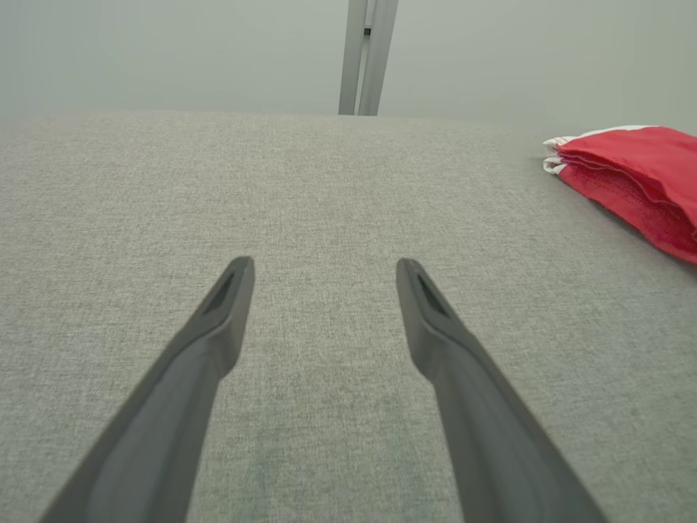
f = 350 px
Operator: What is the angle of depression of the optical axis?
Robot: 46 deg
